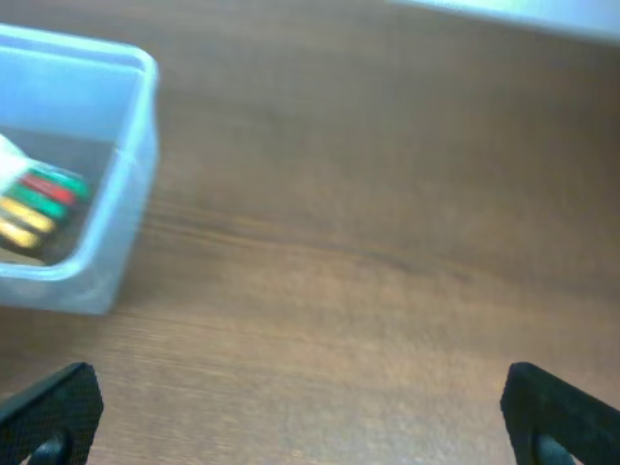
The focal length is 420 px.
Along the camera's depth axis, how much farther is the spot at x=278, y=63 than the spot at x=323, y=186? Report lengths in centimetres. Round it. Leave out the unit. -> 8
Tell me the distance from the viewpoint to the spot at x=478, y=94. Report lengths in centimetres. Round it. Leave out the unit. -> 51
What distance separates the spot at x=61, y=193 from the camera? Report lengths in centimetres. Round it. Leave out the unit. -> 33
